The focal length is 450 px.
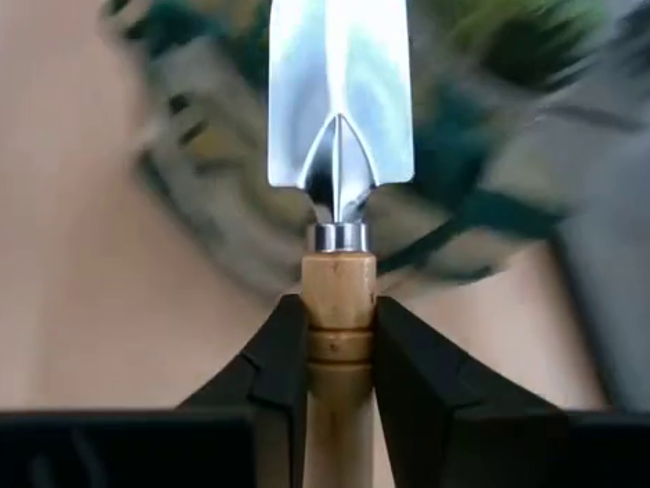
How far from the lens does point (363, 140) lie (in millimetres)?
106

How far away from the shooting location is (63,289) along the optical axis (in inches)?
8.69

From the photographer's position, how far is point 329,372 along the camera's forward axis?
0.297 feet

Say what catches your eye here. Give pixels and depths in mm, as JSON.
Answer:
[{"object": "wooden-handled metal trowel", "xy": [341, 78], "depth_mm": 105}]

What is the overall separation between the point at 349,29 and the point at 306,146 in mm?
29

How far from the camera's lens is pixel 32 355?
0.204 metres

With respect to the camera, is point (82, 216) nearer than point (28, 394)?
No

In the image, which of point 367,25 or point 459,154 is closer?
point 367,25

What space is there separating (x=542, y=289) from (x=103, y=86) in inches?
12.41

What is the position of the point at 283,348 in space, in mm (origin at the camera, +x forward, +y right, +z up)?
(77, -7, -18)

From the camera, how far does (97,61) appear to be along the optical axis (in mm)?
285

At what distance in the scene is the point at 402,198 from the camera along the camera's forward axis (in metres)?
0.147

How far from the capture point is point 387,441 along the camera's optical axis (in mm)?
89

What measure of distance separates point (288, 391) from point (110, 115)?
26.4 cm

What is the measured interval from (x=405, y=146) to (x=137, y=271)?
0.598ft

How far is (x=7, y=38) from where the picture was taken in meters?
0.267

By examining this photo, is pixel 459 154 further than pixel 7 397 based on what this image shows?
No

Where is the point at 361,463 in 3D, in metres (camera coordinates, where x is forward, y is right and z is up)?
(0.095, 0.007, -0.046)
